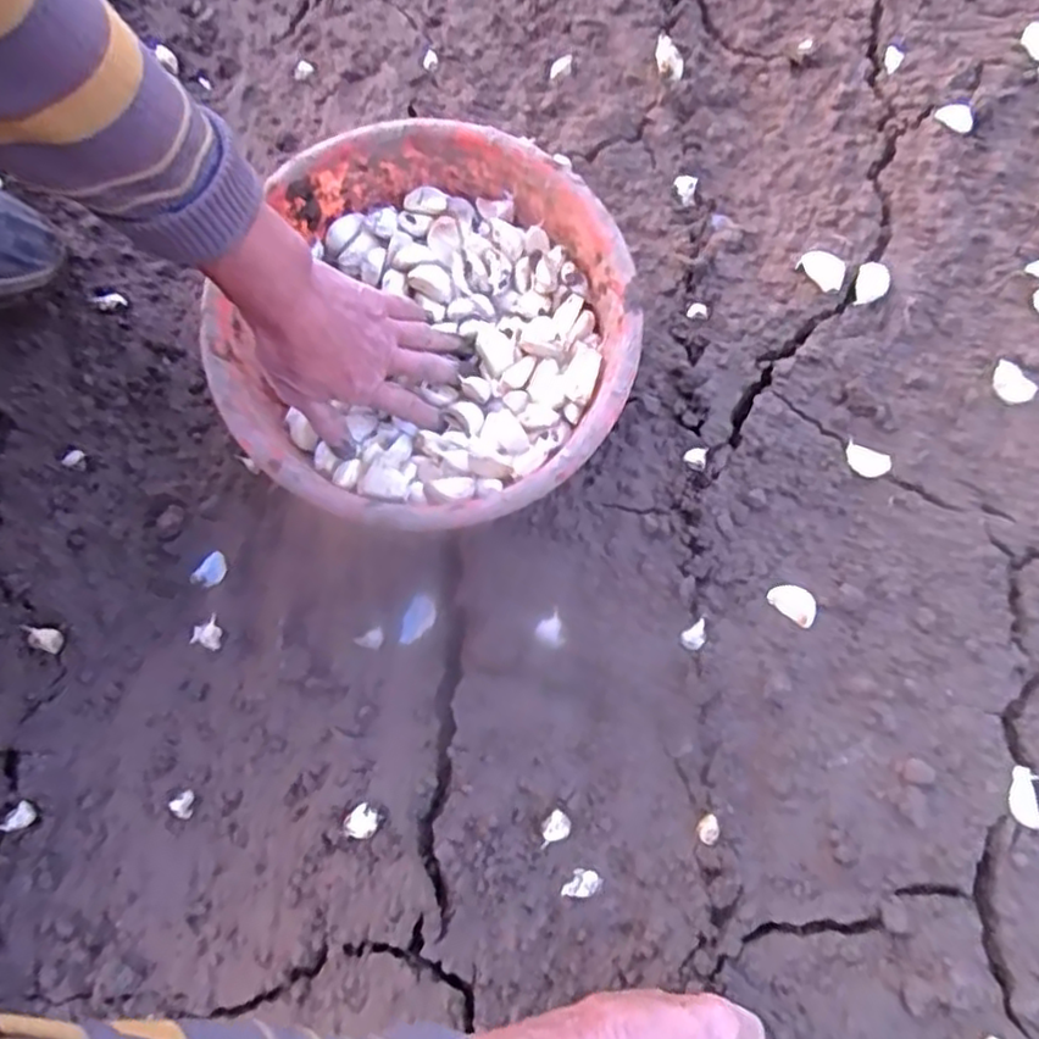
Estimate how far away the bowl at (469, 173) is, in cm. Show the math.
Opposite edges: (199, 322), (642, 322)
Real size ≈ 31.2 cm
Size in the image = 642 - 199 = 443 px
Focal length ≈ 800 px
Distance = focal length × real size / size in the image = 800 × 31.2 / 443 = 56.3 cm
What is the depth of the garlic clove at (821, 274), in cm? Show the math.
Opposite edges: (801, 255), (840, 289)
Real size ≈ 4.0 cm
Size in the image = √((840 - 801)² + (289 - 255)²) = 52 px
Distance = focal length × real size / size in the image = 800 × 4.0 / 52 = 61.5 cm
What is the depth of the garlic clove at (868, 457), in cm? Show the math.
Opposite edges: (844, 451), (891, 469)
Real size ≈ 3.7 cm
Size in the image = √((891 - 844)² + (469 - 451)²) = 50 px
Distance = focal length × real size / size in the image = 800 × 3.7 / 50 = 59.2 cm
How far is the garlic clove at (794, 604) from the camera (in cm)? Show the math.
Opposite edges: (769, 590), (814, 621)
Real size ≈ 3.9 cm
Size in the image = √((814 - 769)² + (621 - 590)²) = 55 px
Distance = focal length × real size / size in the image = 800 × 3.9 / 55 = 56.7 cm
